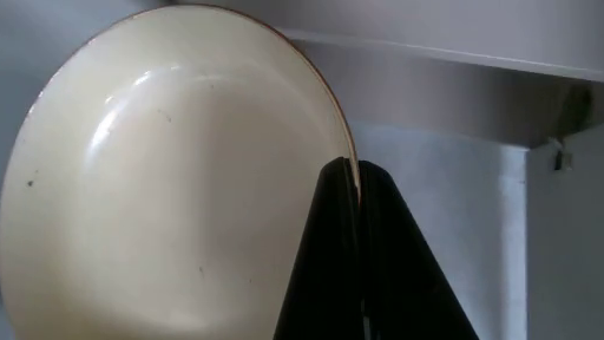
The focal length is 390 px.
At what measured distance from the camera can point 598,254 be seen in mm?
329

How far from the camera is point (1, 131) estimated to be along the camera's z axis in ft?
1.612

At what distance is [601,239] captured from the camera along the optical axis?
32.7 centimetres

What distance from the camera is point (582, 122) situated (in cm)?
37.7

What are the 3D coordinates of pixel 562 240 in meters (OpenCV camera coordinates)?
(0.277, 0.075, 0.394)

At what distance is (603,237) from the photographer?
323 mm

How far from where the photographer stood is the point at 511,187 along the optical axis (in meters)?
0.552

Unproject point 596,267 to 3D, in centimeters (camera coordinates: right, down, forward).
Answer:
(26.5, 8.8, 33.0)

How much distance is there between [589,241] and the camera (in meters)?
0.345

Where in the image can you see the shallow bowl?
[174,184]

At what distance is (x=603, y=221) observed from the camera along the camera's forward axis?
324 mm
